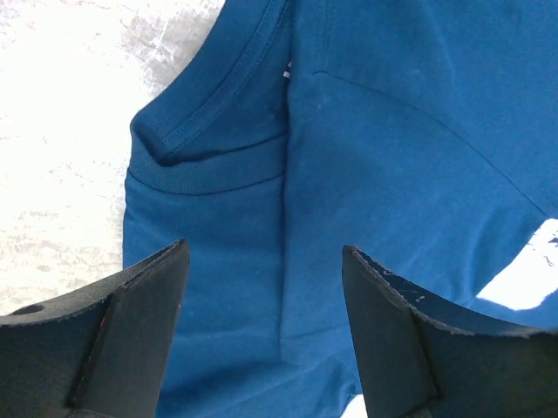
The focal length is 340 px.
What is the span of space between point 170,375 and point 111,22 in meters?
0.238

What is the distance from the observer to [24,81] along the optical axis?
15.3 cm

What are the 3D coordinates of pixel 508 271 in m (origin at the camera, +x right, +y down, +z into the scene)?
(0.193, 0.050, 0.282)

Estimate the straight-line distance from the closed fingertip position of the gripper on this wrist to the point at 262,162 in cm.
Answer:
6.1

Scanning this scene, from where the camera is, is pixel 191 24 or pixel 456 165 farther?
pixel 456 165

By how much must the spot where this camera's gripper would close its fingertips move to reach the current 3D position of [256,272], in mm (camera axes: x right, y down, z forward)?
(-8, 22, 73)

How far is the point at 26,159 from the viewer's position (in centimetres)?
16.7

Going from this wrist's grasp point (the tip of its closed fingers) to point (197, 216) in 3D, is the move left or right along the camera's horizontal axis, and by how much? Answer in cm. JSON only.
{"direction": "left", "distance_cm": 4.0}

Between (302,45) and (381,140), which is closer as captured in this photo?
(302,45)

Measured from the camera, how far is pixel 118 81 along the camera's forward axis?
161mm

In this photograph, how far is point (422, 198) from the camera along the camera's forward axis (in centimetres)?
22.4

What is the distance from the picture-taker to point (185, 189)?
187mm

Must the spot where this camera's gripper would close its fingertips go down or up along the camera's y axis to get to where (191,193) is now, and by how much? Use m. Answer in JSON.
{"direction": "up", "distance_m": 0.027}

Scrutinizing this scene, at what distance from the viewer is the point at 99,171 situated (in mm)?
177

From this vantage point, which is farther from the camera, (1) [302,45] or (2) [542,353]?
(1) [302,45]

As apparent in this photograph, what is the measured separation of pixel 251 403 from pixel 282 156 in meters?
0.214

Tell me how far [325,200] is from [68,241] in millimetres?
150

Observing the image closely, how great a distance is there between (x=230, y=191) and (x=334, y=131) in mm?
67

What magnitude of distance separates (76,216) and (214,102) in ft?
0.324

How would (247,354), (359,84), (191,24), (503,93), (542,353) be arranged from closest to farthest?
(542,353) < (191,24) < (359,84) < (503,93) < (247,354)

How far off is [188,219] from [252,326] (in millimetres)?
96

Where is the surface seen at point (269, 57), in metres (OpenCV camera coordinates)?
(-0.004, -0.076, 0.168)

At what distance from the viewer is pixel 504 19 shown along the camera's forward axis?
0.182 m

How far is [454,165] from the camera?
0.217m

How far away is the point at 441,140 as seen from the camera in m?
0.207

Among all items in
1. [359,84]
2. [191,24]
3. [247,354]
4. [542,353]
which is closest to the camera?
[542,353]

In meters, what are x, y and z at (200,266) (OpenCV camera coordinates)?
(-0.048, 0.035, 0.213)
